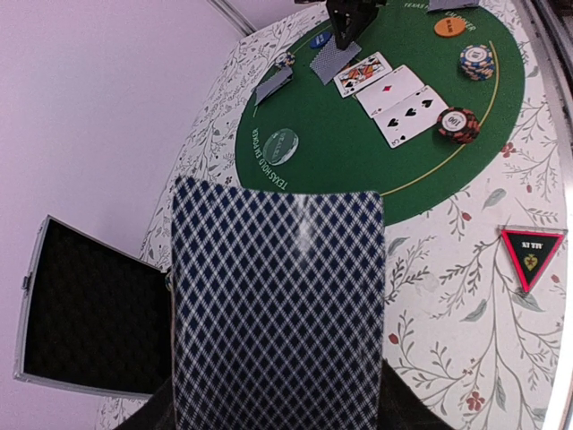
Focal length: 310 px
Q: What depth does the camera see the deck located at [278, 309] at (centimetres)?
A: 7.1 centimetres
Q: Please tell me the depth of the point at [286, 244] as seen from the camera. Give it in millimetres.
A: 76 millimetres
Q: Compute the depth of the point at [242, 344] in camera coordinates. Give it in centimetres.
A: 6.8 centimetres
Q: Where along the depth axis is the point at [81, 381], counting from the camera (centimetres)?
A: 24.0 centimetres
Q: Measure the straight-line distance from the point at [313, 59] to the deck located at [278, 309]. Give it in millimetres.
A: 534 millimetres
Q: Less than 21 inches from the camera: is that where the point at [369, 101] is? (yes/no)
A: yes
